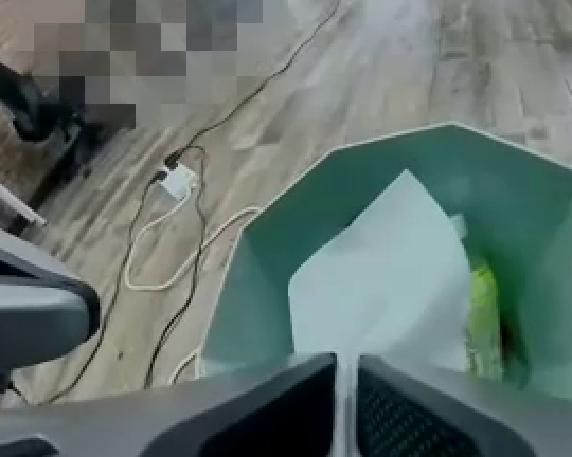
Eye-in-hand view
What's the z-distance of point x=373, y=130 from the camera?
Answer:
66.1 centimetres
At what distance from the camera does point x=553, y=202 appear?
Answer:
14.1 centimetres
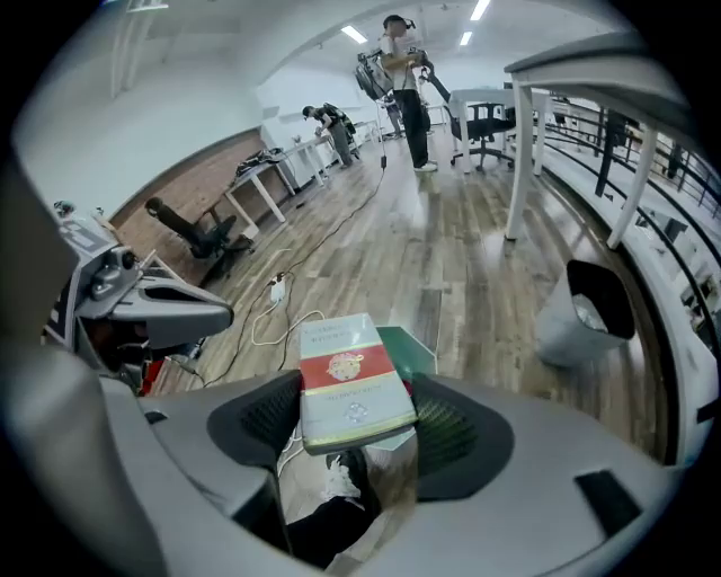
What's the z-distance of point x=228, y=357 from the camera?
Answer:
81.9 centimetres
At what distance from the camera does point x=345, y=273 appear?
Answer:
91.1 centimetres
